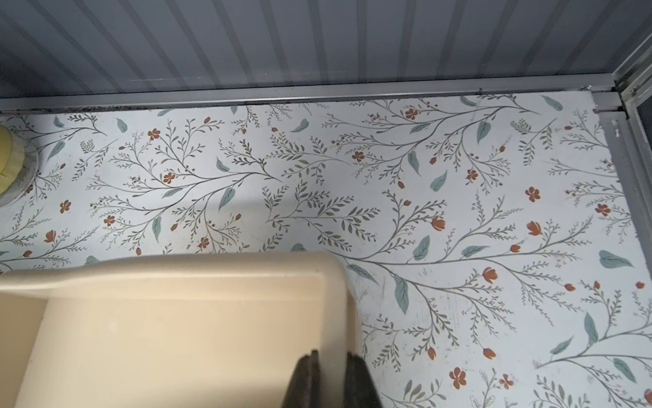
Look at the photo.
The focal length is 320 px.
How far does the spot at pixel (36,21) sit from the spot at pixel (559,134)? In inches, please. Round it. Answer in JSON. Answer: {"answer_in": 26}
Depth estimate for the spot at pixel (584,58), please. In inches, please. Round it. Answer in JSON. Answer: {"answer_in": 17}
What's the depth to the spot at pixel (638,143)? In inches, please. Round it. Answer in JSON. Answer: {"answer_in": 16}
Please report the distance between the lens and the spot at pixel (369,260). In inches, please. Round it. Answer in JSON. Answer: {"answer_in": 15}
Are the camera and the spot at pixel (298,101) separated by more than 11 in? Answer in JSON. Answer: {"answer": true}
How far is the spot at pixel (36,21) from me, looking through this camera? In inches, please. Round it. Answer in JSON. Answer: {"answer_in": 16}
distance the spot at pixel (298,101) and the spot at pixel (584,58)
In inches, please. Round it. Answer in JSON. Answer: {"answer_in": 15}
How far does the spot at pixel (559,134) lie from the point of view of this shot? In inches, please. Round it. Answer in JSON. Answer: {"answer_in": 16}
